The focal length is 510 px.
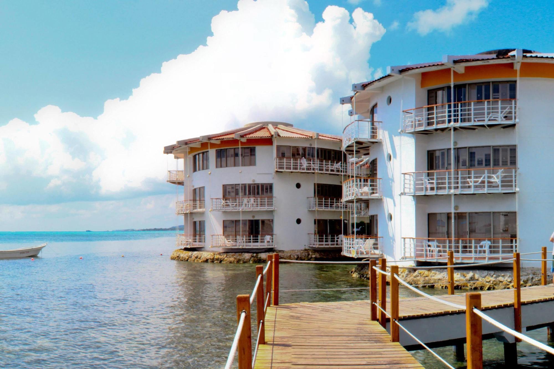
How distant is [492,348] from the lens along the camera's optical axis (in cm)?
1370

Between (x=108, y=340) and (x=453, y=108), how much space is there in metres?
18.0

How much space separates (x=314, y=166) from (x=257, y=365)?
3456 centimetres

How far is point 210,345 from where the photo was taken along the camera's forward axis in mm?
13852

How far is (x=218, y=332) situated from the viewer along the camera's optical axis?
1538 centimetres

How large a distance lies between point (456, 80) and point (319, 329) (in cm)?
1829

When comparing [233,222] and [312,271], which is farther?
[233,222]

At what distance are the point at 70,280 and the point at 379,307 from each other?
27532 millimetres

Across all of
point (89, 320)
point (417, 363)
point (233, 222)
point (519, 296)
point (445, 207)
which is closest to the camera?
point (417, 363)

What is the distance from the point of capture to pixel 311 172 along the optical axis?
134ft

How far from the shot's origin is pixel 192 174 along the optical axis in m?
45.6

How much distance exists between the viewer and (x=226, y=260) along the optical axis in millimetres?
39594

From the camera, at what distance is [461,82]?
2406cm

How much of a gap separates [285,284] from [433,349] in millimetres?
12746

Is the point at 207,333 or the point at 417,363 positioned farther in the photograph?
the point at 207,333

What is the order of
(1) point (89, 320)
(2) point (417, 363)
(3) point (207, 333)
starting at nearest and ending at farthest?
1. (2) point (417, 363)
2. (3) point (207, 333)
3. (1) point (89, 320)

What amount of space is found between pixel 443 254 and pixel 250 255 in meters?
18.9

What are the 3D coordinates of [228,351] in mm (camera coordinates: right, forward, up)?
(-1290, 13438, -4399)

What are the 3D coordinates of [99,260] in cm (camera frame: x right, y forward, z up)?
(-1891, 5422, -805)

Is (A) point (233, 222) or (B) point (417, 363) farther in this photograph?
(A) point (233, 222)

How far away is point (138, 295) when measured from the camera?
78.6ft

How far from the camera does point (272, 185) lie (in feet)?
134

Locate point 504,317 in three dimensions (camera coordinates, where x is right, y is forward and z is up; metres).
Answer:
(5.14, 11.50, -3.01)
